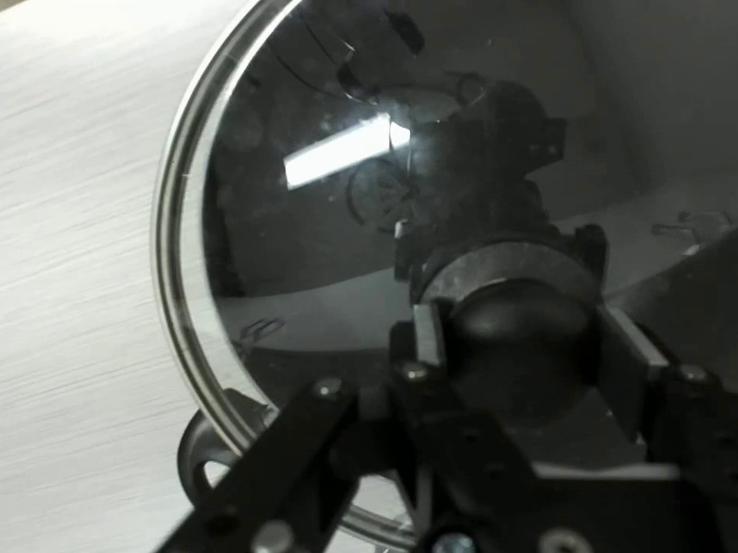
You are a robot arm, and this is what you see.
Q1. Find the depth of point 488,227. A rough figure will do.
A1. about 18 cm

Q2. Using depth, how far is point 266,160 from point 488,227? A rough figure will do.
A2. about 8 cm

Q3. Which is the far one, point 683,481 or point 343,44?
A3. point 343,44

